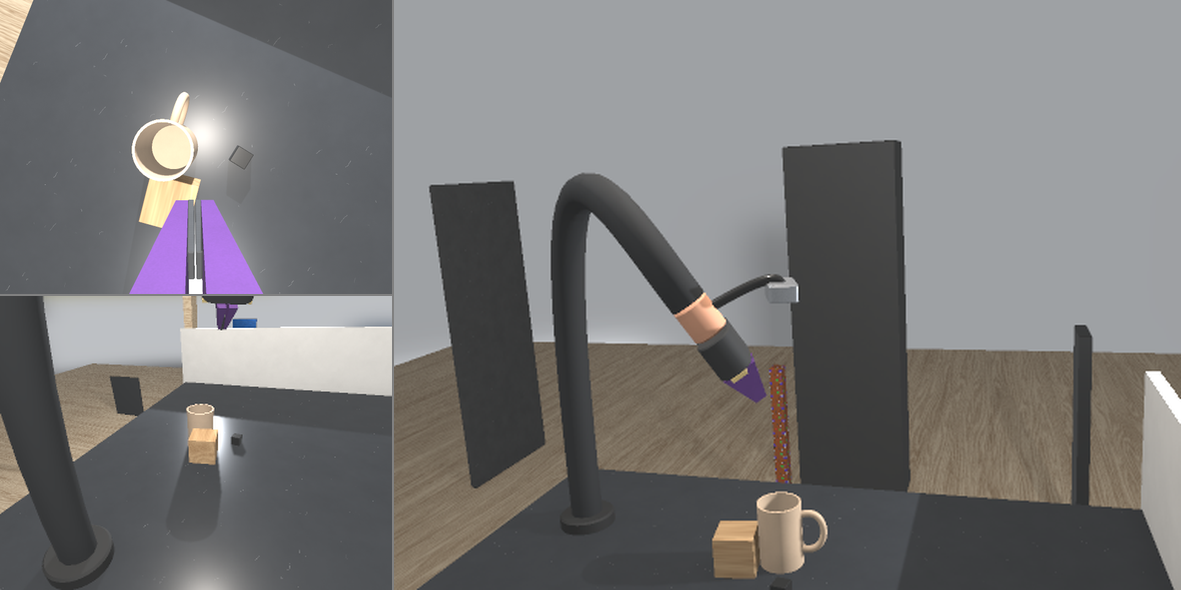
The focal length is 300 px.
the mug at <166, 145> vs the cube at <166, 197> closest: the cube
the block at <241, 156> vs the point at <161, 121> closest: the point at <161, 121>
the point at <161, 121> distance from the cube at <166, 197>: 9 cm
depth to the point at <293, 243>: 40 cm
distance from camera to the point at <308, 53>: 39 cm
